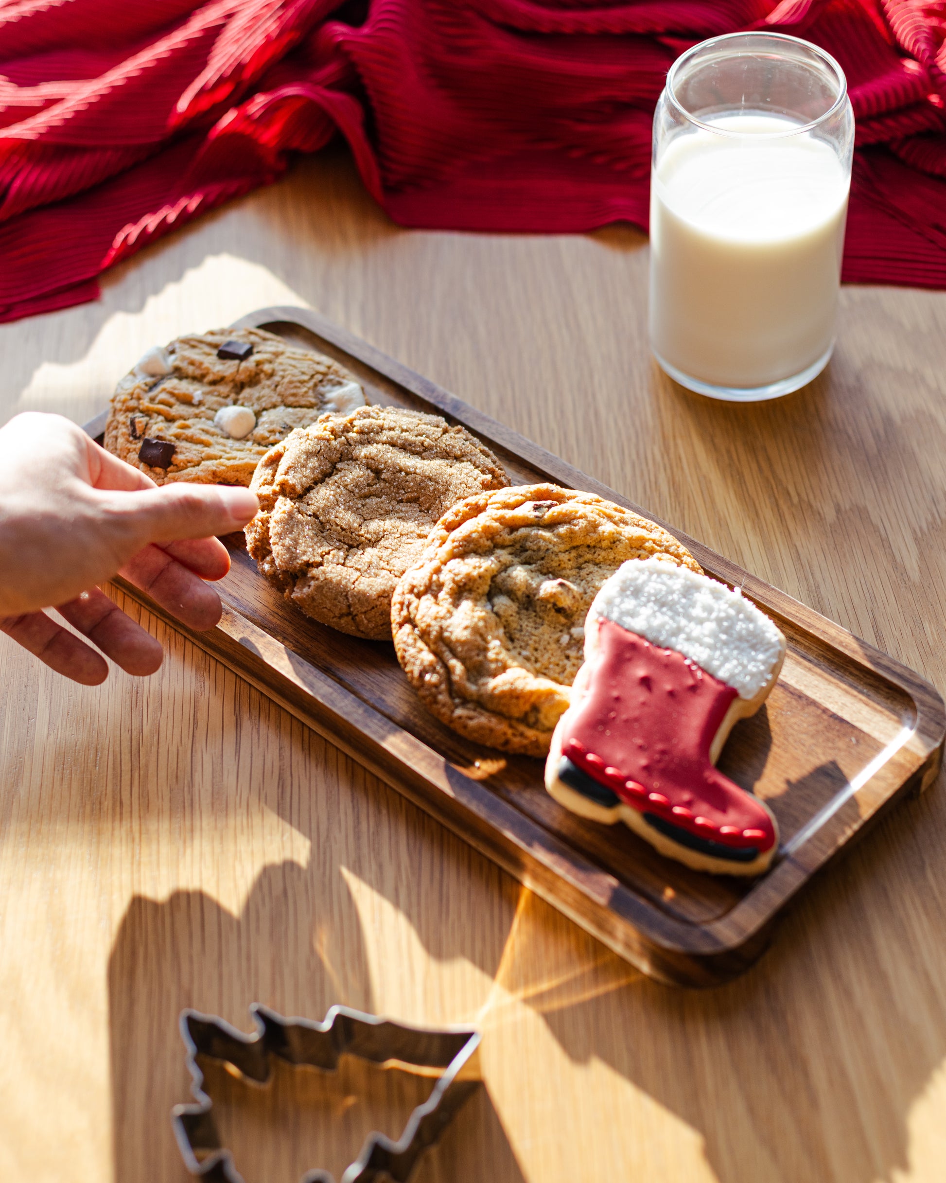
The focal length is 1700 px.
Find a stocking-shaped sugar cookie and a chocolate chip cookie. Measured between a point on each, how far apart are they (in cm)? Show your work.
Stocking-shaped sugar cookie: pixel (668, 717), depth: about 50.6 cm
Chocolate chip cookie: pixel (512, 606), depth: about 55.2 cm
Difference across the image: about 5.6 cm
Depth difference = 55.2 - 50.6 = 4.6 cm
Distance = sqrt(difference across the image^2 + depth difference^2) = sqrt(5.6^2 + 4.6^2) = 7.2 cm
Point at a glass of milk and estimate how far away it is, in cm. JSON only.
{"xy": [750, 214], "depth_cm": 62.0}
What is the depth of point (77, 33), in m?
0.817
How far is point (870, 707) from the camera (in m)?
0.551
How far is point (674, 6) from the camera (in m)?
0.782
